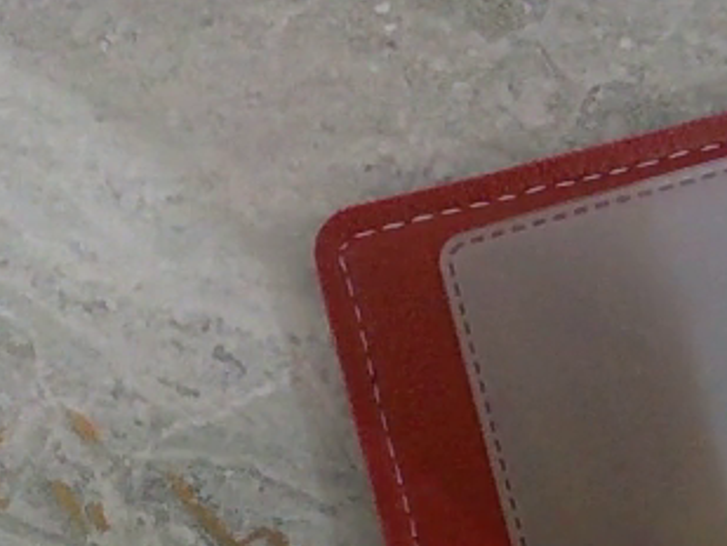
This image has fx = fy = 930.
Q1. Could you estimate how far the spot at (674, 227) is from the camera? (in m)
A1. I'd estimate 0.103 metres.

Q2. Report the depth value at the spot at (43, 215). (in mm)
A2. I'd say 107 millimetres.

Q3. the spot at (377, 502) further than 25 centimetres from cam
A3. no

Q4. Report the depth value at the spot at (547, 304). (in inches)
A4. Its depth is about 4.1 inches.

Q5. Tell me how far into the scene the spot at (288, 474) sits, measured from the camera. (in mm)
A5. Its depth is about 106 millimetres.

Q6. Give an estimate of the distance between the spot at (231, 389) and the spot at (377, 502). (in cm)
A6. Somewhere around 2.1 centimetres.

